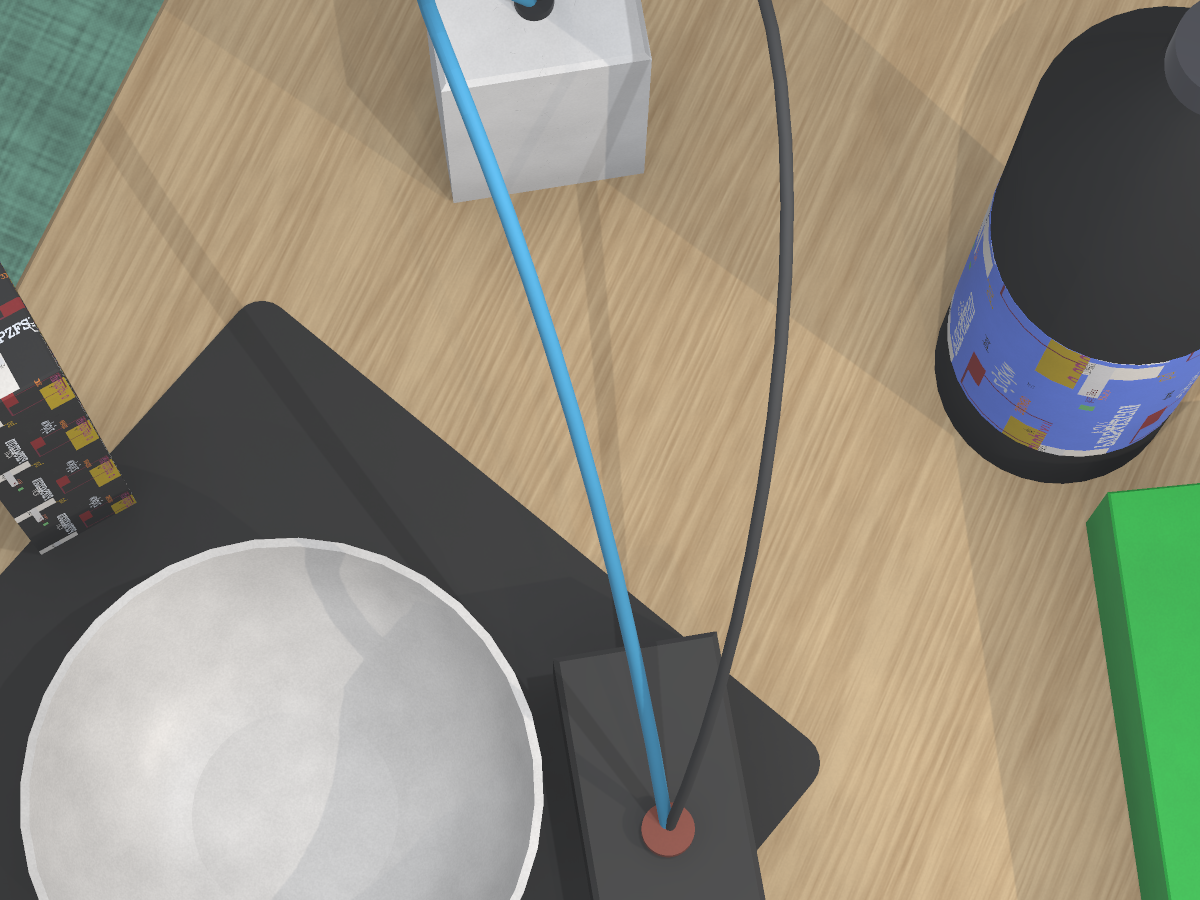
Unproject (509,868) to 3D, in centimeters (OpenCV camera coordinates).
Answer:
(-3.0, 14.0, 104.0)

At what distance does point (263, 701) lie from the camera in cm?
109.1

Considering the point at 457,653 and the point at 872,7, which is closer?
the point at 457,653

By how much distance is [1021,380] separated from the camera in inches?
40.26

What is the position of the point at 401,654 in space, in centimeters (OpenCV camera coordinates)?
(-6.9, 7.1, 108.0)

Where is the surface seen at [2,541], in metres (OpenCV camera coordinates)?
(-0.214, 0.033, 1.110)

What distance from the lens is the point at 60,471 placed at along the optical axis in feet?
3.394

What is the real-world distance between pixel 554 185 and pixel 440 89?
0.114 m

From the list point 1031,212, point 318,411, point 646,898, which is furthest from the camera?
point 318,411

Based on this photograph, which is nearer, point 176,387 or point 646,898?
point 646,898

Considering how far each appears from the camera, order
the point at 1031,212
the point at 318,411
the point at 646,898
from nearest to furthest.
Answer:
the point at 1031,212 < the point at 646,898 < the point at 318,411

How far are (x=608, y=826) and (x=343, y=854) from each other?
0.100 metres

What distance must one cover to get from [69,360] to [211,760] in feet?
0.517

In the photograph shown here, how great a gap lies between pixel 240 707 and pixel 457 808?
3.37 inches

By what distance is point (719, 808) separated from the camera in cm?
104.5

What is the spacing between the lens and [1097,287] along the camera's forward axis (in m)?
0.911

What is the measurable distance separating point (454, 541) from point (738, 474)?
0.105 m

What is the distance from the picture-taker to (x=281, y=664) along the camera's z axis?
1.090 metres

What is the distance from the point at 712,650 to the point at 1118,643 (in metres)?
0.143

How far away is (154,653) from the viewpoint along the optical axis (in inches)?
42.19

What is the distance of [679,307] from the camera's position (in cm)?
113.5

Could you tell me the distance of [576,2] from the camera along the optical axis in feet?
3.407

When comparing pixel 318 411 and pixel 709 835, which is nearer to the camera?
pixel 709 835
